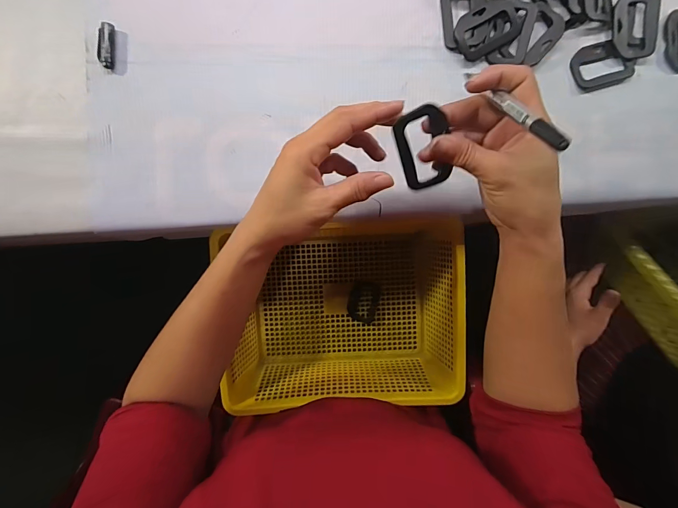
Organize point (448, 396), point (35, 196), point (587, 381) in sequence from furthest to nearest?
point (587, 381), point (448, 396), point (35, 196)

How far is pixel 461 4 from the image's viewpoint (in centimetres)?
34.8

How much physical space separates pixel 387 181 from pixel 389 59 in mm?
175

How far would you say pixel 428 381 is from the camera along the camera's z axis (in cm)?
46.2

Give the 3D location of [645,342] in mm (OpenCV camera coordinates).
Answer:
(453, 131, 515)

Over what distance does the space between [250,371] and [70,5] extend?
1.511 feet

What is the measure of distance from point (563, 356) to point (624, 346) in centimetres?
34.7

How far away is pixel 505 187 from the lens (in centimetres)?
24.7

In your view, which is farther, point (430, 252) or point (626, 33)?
point (430, 252)

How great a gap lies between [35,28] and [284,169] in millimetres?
312

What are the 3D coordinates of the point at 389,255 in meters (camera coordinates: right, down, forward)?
(0.075, 0.003, 0.514)

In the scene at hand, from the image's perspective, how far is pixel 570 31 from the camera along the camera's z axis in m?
0.356

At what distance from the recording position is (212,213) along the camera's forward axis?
34.7 cm

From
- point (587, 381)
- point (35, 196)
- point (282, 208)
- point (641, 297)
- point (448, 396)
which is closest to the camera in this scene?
point (282, 208)

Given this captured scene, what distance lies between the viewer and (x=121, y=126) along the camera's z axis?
0.342 metres

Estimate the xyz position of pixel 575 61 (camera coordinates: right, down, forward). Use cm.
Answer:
(23.9, -19.5, 35.2)

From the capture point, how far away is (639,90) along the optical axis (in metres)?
0.357

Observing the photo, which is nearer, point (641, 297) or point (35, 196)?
point (35, 196)

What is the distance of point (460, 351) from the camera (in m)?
0.428

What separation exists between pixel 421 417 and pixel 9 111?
0.558 meters

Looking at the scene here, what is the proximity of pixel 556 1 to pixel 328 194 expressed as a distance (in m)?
0.323

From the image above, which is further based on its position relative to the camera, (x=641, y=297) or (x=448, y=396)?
(x=641, y=297)

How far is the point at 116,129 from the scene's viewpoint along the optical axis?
13.48 inches
